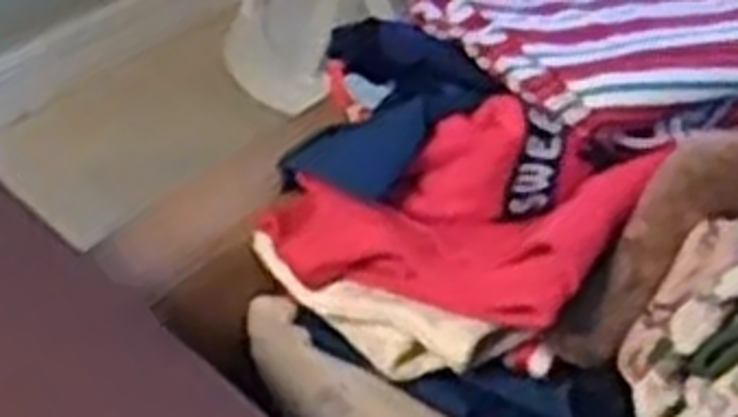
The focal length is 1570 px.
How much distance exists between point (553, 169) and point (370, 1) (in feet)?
3.850

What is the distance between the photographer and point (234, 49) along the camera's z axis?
2.280 m

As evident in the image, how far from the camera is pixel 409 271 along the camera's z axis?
96.2cm

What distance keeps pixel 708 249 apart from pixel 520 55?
165 millimetres

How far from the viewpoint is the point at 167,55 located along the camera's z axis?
89.00 inches

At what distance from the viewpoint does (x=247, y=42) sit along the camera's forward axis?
227.8cm

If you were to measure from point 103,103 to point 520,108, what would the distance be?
1.382m

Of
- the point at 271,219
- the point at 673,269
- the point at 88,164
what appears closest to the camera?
the point at 673,269

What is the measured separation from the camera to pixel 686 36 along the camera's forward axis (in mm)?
985

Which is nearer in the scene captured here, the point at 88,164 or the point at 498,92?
the point at 498,92

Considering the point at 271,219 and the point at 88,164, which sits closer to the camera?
the point at 271,219

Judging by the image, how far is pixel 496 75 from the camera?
3.161ft

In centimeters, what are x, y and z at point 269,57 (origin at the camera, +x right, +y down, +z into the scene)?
(-14.3, -21.8, 226.0)

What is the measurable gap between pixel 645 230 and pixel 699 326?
62 millimetres

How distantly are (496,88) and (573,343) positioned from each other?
0.535 ft

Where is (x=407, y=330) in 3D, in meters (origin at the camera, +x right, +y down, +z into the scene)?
(0.023, 0.074, 0.965)

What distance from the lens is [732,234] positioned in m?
0.894

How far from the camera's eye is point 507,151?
3.139 ft

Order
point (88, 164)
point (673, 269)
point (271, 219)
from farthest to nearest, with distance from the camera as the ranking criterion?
1. point (88, 164)
2. point (271, 219)
3. point (673, 269)

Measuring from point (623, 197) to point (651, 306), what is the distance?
0.235ft

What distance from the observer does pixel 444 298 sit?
0.946m

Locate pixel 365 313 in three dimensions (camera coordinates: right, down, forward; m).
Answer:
(-0.002, 0.065, 0.979)

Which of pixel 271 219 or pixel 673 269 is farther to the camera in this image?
pixel 271 219
